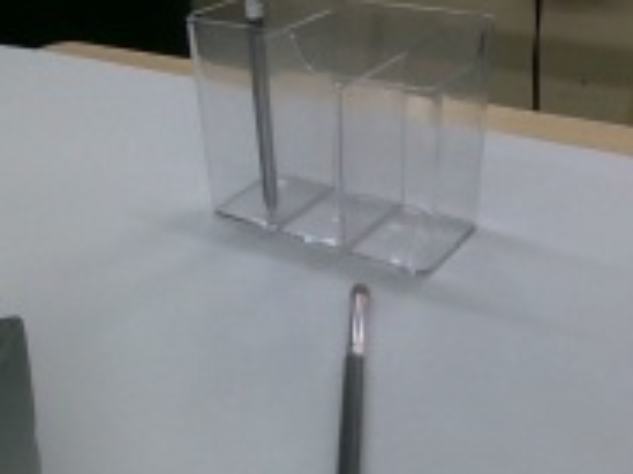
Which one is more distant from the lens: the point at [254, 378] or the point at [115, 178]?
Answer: the point at [115, 178]
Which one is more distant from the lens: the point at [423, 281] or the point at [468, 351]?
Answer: the point at [423, 281]
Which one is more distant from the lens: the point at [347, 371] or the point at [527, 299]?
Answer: the point at [527, 299]
